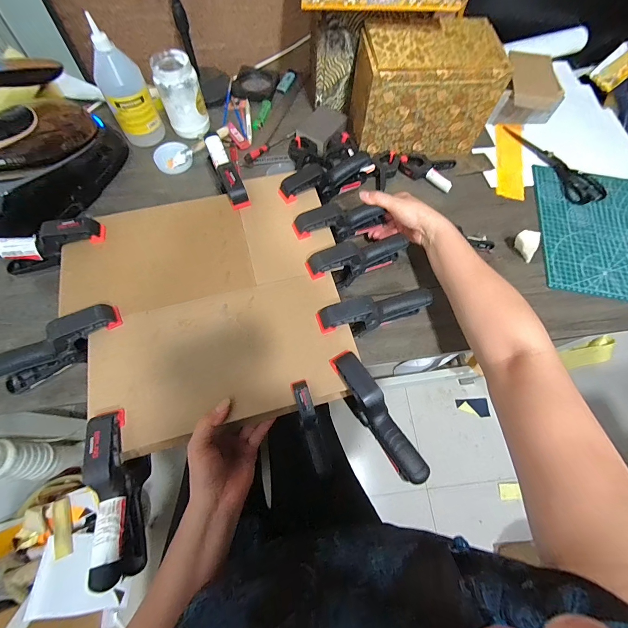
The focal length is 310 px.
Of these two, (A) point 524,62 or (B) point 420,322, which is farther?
(A) point 524,62

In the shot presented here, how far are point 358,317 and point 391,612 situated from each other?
28.2cm

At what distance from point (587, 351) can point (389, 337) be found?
3.954 feet

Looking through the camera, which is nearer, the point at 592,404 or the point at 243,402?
the point at 243,402

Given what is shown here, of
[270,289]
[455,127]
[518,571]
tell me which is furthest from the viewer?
[455,127]

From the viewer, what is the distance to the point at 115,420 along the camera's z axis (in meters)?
0.350

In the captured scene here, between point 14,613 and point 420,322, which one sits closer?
point 420,322

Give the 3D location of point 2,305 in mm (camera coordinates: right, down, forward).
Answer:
(-490, -13, 491)

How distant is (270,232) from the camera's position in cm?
47.8

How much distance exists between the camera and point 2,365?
1.274ft

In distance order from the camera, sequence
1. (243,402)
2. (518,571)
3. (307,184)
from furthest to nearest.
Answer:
(307,184) > (243,402) > (518,571)

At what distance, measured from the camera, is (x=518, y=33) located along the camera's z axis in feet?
3.188

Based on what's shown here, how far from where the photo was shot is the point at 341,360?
383 millimetres

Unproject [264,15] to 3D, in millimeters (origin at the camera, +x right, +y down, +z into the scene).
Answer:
(-103, -622, 649)

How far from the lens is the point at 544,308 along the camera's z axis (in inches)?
21.11

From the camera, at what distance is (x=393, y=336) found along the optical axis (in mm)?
498

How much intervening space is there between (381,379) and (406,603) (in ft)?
3.210

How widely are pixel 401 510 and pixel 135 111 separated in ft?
4.102

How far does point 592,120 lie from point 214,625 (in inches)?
46.17

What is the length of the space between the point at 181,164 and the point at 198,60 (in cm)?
27.6

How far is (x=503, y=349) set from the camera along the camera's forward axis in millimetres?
371

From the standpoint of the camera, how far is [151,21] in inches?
25.08

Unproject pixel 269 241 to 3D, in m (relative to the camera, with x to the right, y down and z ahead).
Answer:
(-0.068, -0.110, 0.472)
